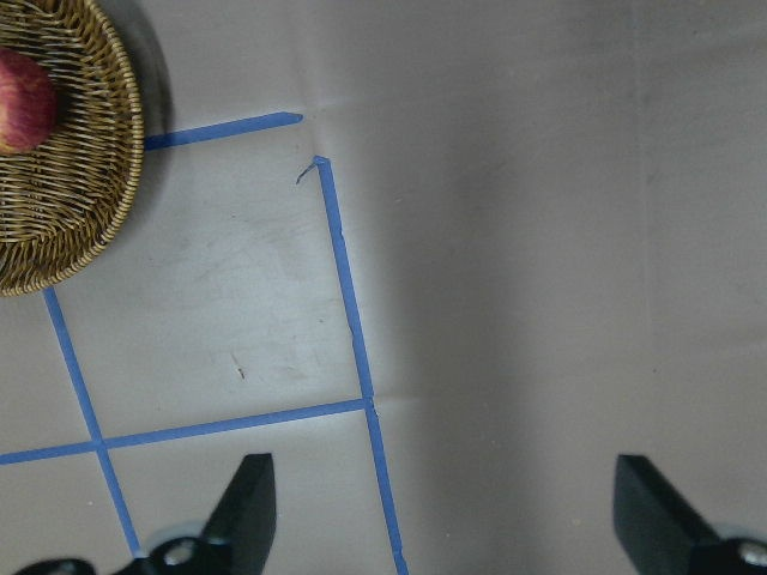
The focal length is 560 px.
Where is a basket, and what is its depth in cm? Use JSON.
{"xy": [85, 157], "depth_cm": 41.4}
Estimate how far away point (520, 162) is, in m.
0.42
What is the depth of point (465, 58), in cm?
40.4
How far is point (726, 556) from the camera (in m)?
0.10
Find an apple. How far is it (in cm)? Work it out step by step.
Pixel: (23, 102)
Endpoints: (28, 58), (28, 150)
Span in the image = 150 - 58 = 92 px
Physical span ~ 5.9 cm
Distance from the camera = focal length * physical span / span in the image = 560 * 5.9 / 92 = 35.9 cm
